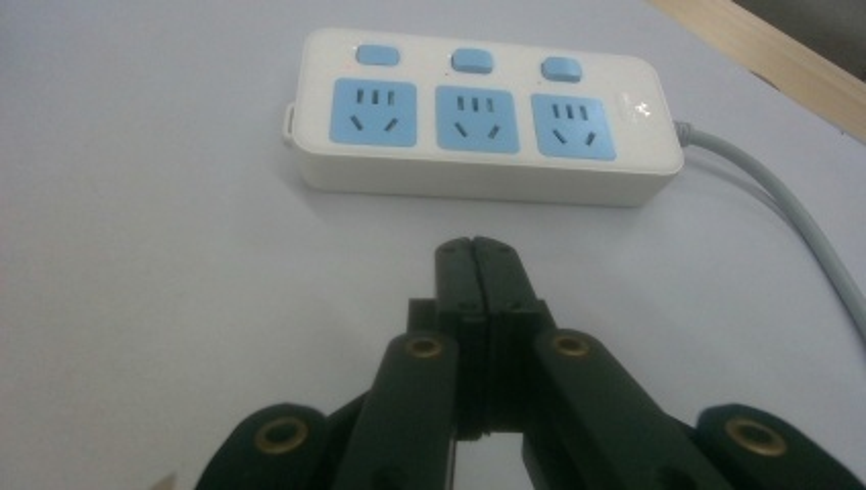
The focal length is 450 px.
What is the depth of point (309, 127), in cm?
17.5
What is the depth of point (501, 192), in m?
0.198
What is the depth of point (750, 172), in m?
0.225
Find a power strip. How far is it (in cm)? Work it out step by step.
Location: (427, 117)
Edge pixels: (291, 105), (677, 139)
Apparent size = √((677 - 291)² + (139 - 105)²) = 387 px
Real size ≈ 16.9 cm
Depth = focal length · real size / apparent size = 450 · 16.9 / 387 = 19.7 cm
